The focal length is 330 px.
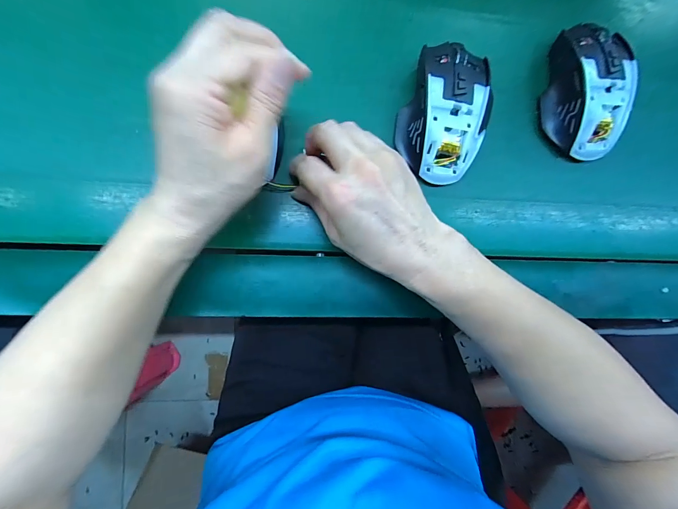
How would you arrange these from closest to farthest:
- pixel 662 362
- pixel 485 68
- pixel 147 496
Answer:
pixel 485 68 → pixel 662 362 → pixel 147 496

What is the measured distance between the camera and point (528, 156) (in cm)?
31.4

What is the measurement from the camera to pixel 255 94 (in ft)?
0.586

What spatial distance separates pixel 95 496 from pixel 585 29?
1.479 meters

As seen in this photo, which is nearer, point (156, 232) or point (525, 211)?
point (156, 232)

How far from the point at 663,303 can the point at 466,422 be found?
9.31 inches

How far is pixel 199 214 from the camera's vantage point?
7.20 inches

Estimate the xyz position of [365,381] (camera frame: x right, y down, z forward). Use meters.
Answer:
(0.034, 0.164, 0.423)

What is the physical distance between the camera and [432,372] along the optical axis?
1.359 ft

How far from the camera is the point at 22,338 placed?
185 mm

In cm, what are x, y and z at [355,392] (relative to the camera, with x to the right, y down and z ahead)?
(2.0, 16.5, 39.0)

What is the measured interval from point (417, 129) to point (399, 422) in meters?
0.292

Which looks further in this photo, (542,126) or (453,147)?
(542,126)

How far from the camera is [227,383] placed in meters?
0.433

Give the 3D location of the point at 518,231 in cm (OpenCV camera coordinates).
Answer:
(16.5, -2.1, 30.0)

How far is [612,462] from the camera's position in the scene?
0.209 meters

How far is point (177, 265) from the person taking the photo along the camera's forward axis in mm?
199

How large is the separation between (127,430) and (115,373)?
102.3cm

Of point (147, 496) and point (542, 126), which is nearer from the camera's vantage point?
point (542, 126)

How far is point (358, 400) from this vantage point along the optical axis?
37.4 cm

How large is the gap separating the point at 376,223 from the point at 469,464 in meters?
0.305

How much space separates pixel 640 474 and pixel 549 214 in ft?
0.650

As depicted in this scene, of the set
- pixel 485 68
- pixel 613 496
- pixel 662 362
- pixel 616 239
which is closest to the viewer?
pixel 613 496
